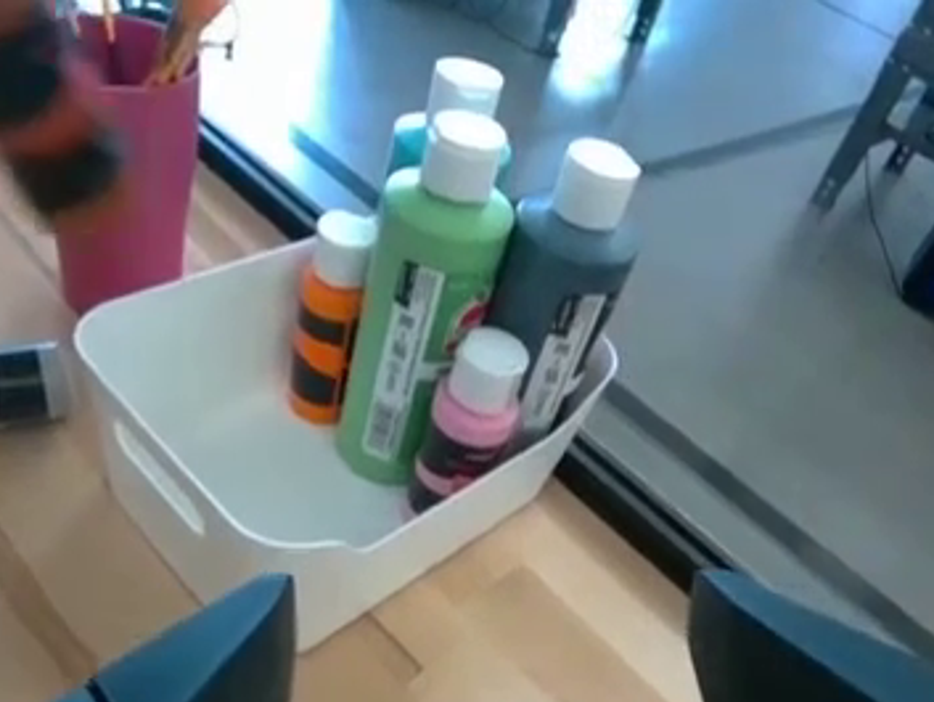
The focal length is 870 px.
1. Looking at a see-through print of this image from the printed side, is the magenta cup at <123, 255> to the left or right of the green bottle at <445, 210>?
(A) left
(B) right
A
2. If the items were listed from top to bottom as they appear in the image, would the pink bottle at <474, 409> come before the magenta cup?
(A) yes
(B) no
B
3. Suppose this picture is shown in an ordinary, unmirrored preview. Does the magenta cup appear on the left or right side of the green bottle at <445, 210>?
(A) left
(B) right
A
